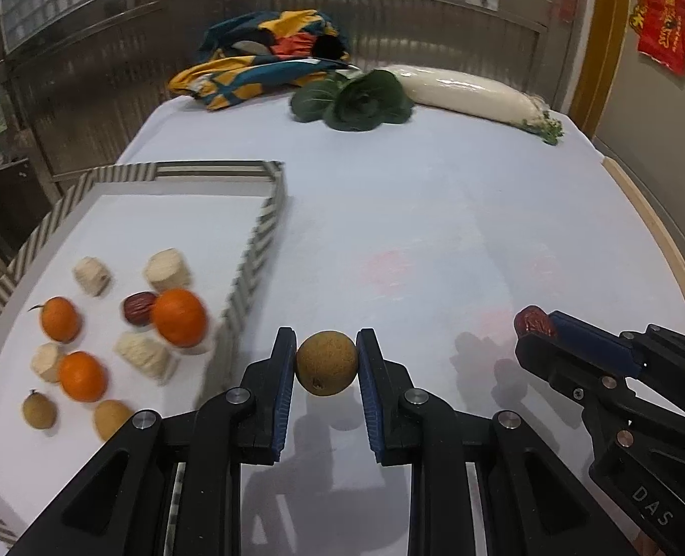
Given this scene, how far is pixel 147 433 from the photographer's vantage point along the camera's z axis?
58mm

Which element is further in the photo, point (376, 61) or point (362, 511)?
point (376, 61)

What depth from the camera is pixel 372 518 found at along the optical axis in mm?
117

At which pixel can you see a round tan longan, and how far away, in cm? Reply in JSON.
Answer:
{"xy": [327, 362], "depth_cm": 10.7}

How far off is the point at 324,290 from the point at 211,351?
3.56 inches

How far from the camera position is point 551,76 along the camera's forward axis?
50.5 centimetres

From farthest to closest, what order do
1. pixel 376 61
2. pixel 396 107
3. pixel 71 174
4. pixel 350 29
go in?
pixel 71 174, pixel 376 61, pixel 350 29, pixel 396 107

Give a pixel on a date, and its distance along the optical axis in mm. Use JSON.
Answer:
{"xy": [532, 320], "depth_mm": 126}

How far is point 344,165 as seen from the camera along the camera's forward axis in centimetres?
29.7

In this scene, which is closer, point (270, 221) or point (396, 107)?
point (270, 221)

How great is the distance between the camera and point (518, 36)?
45.2 centimetres

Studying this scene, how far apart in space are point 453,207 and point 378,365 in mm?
213

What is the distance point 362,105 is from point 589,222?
32.6 centimetres

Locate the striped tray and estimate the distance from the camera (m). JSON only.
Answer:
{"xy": [255, 244], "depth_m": 0.183}

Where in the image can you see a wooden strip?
(651, 229)

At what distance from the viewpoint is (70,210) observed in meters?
0.216

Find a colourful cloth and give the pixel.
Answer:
(273, 53)

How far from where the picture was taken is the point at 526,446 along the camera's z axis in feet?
0.190

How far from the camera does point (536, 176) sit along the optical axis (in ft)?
1.065

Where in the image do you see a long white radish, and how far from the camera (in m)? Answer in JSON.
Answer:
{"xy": [472, 96], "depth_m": 0.394}

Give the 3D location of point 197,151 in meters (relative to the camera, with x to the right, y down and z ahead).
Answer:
(-0.170, -0.149, 0.315)

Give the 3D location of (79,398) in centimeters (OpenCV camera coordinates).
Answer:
(-15.0, 7.3, 12.1)

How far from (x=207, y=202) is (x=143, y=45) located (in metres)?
0.596
